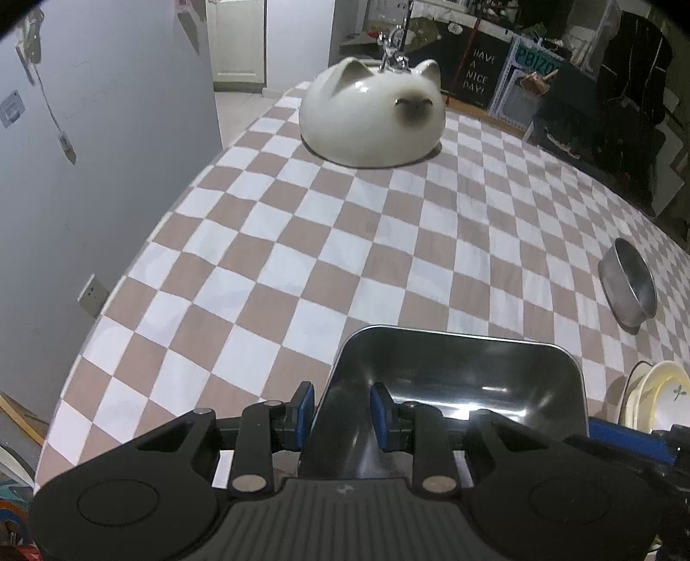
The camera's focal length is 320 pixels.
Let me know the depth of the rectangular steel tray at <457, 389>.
200 mm
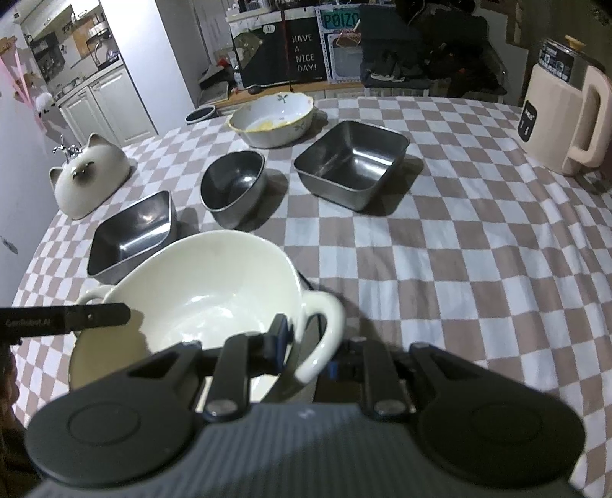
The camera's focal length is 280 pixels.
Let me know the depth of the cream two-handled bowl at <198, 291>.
221 mm
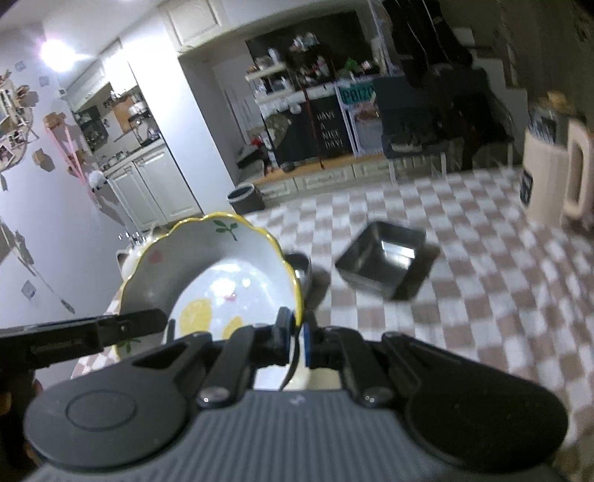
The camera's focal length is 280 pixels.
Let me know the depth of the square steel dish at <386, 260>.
446 mm
